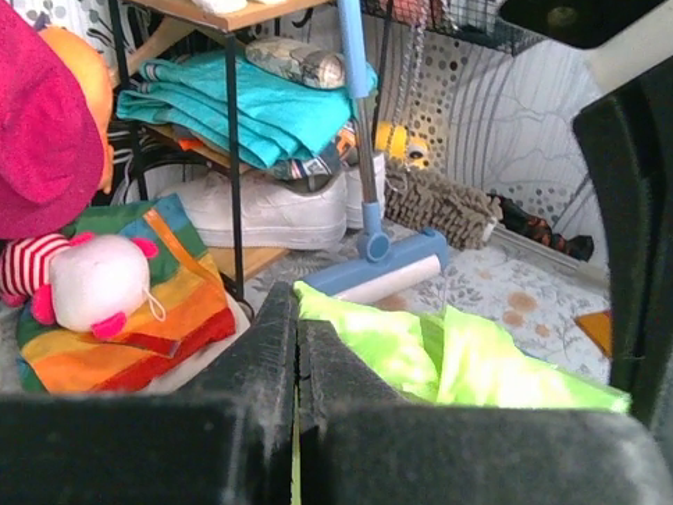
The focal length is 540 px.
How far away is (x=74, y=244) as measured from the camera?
25.31 inches

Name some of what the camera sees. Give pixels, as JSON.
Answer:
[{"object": "bag", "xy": [484, 361]}]

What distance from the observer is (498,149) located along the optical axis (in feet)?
3.07

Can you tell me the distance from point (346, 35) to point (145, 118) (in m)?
0.27

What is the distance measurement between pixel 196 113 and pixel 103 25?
0.599ft

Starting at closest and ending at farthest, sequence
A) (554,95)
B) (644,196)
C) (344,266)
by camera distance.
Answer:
(644,196) → (344,266) → (554,95)

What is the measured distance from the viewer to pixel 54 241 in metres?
0.63

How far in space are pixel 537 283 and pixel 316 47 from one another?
0.46m

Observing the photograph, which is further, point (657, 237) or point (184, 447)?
point (657, 237)

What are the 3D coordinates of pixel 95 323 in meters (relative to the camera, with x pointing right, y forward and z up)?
(-0.275, 0.600, -0.081)

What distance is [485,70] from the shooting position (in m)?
0.88

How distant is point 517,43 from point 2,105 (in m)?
0.60

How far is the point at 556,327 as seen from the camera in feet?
2.44

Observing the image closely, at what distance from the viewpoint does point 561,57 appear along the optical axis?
31.57 inches

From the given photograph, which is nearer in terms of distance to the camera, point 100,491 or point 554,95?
point 100,491

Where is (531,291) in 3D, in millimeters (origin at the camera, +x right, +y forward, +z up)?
(281, 798, -56)

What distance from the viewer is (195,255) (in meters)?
0.73

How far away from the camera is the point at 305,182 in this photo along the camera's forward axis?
2.456 ft
